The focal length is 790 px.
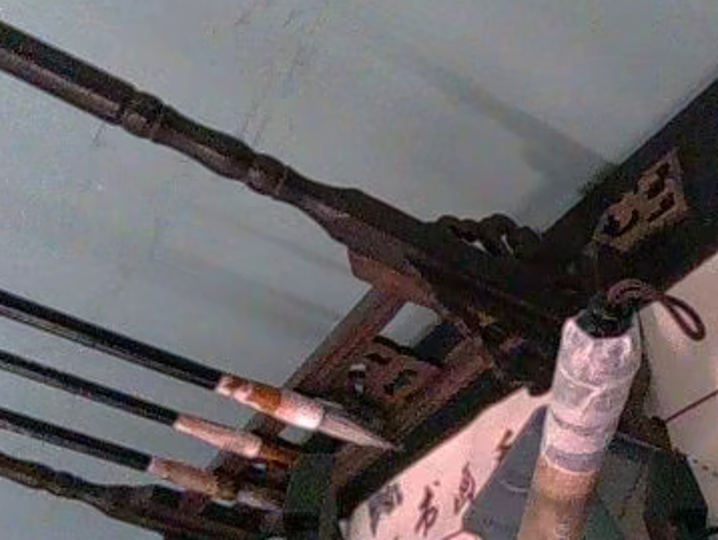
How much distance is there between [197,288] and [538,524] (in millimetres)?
369

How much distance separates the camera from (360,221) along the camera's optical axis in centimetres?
25.9

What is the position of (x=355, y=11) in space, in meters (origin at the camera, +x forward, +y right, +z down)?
(0.336, -0.001, -0.111)

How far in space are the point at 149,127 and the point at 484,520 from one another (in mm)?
157

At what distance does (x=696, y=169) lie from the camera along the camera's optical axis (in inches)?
12.53

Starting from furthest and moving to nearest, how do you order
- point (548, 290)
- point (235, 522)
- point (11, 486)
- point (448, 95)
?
point (11, 486)
point (235, 522)
point (448, 95)
point (548, 290)

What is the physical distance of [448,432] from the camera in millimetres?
418

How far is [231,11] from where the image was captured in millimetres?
344

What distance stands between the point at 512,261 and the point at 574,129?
0.112 metres

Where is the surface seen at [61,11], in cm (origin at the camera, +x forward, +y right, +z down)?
(35.5, -12.9, -11.3)

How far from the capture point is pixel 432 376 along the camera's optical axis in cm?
32.6

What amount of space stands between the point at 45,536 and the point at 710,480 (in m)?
0.779

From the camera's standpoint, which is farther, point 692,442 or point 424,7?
point 424,7

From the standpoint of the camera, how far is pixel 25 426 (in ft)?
1.189

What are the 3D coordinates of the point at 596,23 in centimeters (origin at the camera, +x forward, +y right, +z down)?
(32.5, 10.2, -10.6)

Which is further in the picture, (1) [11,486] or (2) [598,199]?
(1) [11,486]

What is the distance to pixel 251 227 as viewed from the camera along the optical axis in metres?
0.455

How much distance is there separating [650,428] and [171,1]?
26.1 centimetres

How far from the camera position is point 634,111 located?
0.359 metres

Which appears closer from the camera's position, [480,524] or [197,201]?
[480,524]

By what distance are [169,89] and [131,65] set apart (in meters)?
0.020

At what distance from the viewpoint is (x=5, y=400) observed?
641 mm

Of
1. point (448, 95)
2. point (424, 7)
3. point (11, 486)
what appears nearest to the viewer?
point (424, 7)
